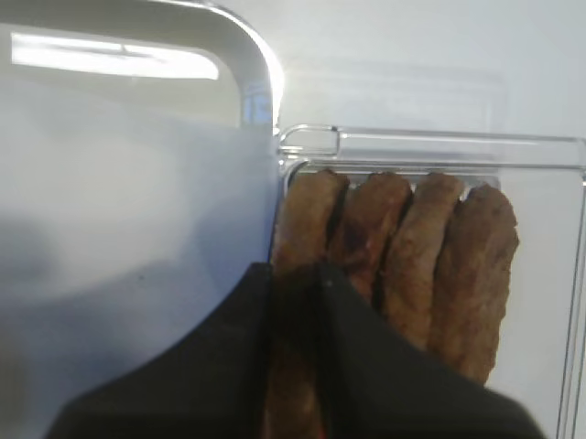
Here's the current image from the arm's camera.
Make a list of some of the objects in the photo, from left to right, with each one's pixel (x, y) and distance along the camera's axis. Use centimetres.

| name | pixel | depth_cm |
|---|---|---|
| clear plastic container | [144, 165] | 17.5 |
| brown sausage | [372, 213] | 14.3 |
| brown sausage | [413, 252] | 14.1 |
| brown sausage | [472, 277] | 15.0 |

